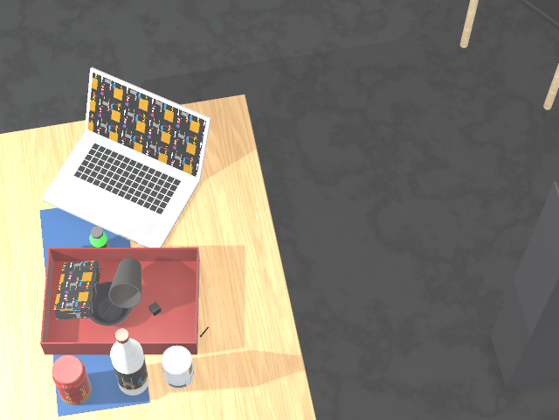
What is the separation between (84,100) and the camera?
4.587 m

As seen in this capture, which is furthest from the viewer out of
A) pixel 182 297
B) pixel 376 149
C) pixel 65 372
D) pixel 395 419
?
pixel 376 149

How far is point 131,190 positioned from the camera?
345.5 cm

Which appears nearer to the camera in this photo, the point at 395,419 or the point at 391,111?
the point at 395,419

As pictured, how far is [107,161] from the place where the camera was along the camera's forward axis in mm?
3495

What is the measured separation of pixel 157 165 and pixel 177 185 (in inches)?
3.25

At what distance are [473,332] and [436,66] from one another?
101.8 centimetres

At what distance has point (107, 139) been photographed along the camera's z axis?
11.555 ft

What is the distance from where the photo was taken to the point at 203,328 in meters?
3.290

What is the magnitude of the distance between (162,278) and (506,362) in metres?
1.259

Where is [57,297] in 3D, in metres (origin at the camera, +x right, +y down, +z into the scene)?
(-0.548, 0.214, 3.222)

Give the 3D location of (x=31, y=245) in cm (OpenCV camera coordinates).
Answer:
(-64.5, 9.2, 339.2)

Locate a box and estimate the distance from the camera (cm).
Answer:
[77,290], 323.3 cm

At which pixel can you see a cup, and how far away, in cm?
[127,284], 329.4 cm

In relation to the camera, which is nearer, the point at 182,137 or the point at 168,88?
the point at 182,137

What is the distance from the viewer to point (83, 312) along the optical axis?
3.193 m

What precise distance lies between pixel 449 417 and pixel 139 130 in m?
1.384

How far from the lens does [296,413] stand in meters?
3.191

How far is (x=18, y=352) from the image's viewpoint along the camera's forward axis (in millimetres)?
3256
